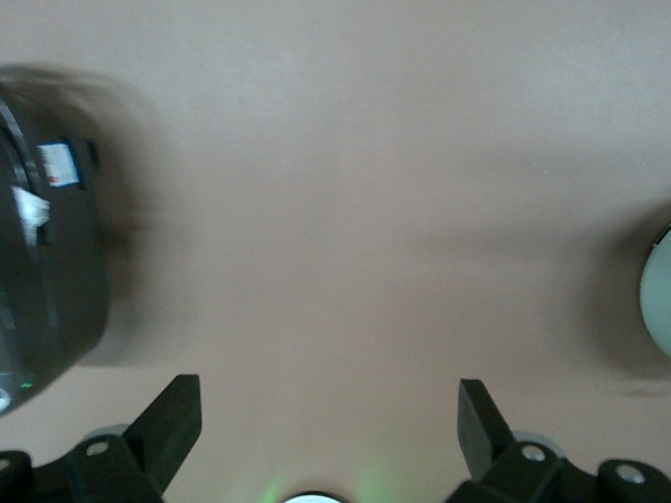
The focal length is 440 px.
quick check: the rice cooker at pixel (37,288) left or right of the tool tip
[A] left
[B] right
[A] left
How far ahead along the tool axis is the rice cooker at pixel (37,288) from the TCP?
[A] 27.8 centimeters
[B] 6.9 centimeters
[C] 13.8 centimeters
[A] 27.8 centimeters
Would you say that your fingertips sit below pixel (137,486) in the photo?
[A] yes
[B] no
[B] no
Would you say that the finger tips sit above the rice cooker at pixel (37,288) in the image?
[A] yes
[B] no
[B] no
